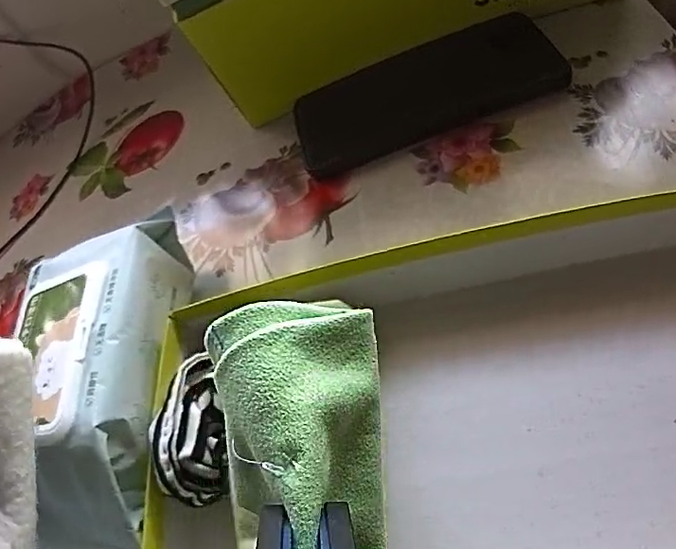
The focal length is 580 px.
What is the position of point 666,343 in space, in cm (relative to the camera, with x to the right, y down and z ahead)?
(13.2, 2.2, 20.7)

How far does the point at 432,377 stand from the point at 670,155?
167 millimetres

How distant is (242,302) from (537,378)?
135mm

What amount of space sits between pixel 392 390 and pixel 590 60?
0.229 metres

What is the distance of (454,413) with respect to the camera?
0.228 metres

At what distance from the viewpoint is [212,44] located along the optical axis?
330mm

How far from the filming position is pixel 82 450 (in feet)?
0.729

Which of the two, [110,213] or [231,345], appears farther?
[110,213]

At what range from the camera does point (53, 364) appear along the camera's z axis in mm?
245

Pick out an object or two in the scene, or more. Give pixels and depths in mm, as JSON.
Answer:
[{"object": "thin green cloth", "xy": [307, 409], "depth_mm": 120}, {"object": "striped sock ball", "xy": [189, 433], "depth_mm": 234}]

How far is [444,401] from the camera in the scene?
232mm

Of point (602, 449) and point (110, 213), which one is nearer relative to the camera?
point (602, 449)

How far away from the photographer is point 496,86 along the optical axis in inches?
12.13

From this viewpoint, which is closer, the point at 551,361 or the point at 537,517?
the point at 537,517

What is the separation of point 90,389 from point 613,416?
217 mm

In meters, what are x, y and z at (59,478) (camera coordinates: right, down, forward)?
(-0.126, 0.089, 0.229)

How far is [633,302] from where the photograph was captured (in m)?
0.221

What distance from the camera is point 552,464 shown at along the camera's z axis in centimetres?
20.2
